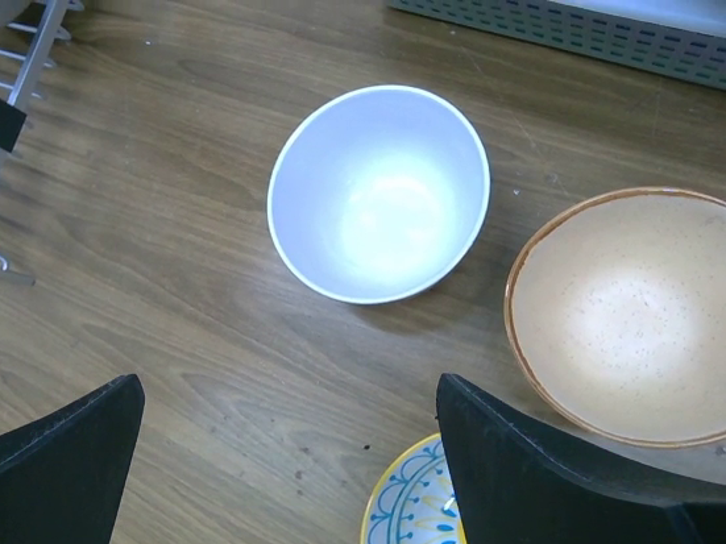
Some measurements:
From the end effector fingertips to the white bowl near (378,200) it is 200 mm.
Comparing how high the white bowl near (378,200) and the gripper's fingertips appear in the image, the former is higher.
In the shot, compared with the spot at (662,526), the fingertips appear higher.
